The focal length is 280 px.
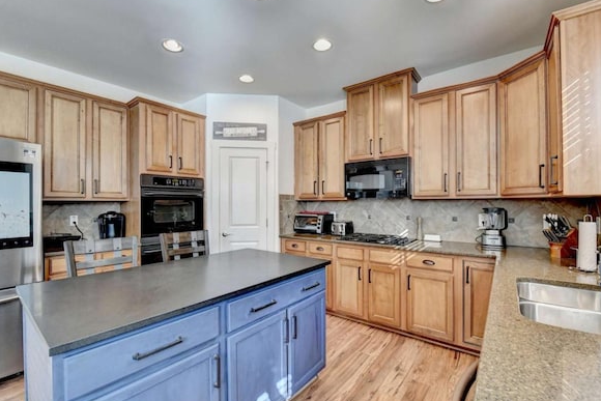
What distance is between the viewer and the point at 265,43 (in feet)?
8.27

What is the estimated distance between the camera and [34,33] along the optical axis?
233 centimetres

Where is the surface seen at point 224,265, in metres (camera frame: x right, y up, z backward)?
(-0.50, -0.43, -1.83)

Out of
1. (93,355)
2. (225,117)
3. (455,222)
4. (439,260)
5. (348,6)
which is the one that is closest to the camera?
(93,355)

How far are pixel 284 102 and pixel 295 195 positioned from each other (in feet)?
4.27

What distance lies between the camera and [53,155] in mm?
2687

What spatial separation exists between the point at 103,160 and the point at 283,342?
2.80m

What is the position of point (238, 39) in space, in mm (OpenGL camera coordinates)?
(-541, 1400, -2473)

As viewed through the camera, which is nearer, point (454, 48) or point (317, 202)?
point (454, 48)

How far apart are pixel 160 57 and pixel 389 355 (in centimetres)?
350

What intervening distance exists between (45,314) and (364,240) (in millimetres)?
2706

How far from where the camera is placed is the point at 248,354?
1.43 meters

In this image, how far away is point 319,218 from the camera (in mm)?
3709

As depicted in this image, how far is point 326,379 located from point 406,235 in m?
1.92

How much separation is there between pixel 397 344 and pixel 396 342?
41 mm

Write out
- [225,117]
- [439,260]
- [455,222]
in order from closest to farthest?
[439,260], [455,222], [225,117]

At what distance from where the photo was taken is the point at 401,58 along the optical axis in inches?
110

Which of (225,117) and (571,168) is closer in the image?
(571,168)

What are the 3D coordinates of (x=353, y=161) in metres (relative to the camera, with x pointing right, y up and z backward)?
(0.64, 0.47, -3.42)

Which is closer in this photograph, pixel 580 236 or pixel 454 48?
pixel 580 236

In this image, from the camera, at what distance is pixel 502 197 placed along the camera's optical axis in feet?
8.34

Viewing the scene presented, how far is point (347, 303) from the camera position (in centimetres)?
319

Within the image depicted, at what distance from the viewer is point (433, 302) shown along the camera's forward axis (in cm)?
262
